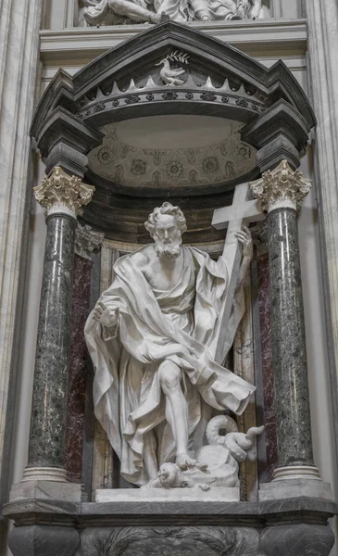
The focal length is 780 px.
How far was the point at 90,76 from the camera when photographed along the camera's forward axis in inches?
271

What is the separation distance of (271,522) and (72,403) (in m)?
2.02

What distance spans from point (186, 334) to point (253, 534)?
173cm

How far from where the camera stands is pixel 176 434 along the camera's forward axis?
6.04m

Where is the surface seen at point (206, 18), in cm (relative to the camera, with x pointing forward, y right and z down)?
(812, 39, -271)

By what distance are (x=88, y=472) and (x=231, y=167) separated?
10.5ft

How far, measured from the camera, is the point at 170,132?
24.7 ft

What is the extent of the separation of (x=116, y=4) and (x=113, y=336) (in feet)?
12.7

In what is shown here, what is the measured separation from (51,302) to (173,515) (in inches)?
76.6

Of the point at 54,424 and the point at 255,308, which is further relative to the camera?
the point at 255,308

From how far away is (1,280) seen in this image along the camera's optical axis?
21.8ft

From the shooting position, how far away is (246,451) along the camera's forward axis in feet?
21.2

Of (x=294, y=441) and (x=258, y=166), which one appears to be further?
(x=258, y=166)

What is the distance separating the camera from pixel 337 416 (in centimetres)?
621

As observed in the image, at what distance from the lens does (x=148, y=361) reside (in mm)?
6434

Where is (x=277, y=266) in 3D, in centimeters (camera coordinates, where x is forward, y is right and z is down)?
(634, 88, -9)

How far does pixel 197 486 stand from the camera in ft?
18.9

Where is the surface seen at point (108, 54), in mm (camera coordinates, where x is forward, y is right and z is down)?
(6902, -534, -1984)

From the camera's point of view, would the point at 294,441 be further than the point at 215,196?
No

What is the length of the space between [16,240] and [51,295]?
0.78 meters

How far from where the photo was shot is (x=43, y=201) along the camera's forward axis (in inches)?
266
